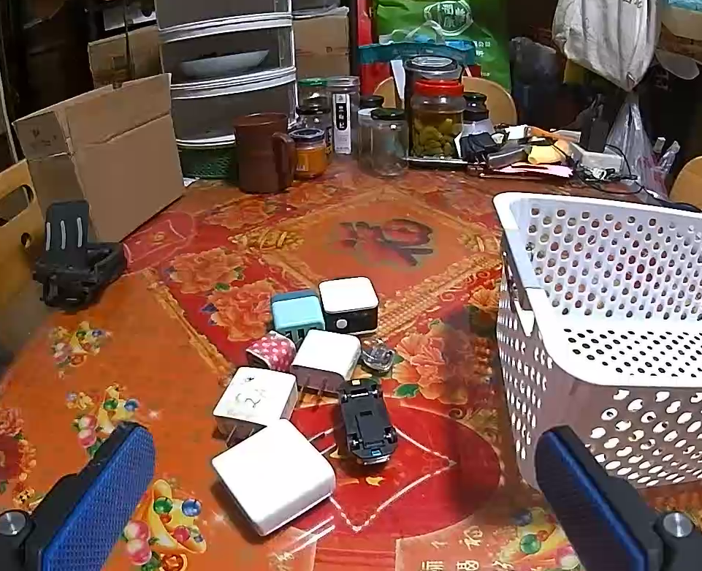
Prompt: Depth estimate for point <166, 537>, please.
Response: ~0.231 m.

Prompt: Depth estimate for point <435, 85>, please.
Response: ~0.702 m.

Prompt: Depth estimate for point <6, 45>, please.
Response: ~0.672 m.

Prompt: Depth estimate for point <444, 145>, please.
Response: ~0.737 m.

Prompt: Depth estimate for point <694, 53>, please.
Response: ~0.726 m.

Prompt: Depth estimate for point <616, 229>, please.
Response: ~0.341 m.

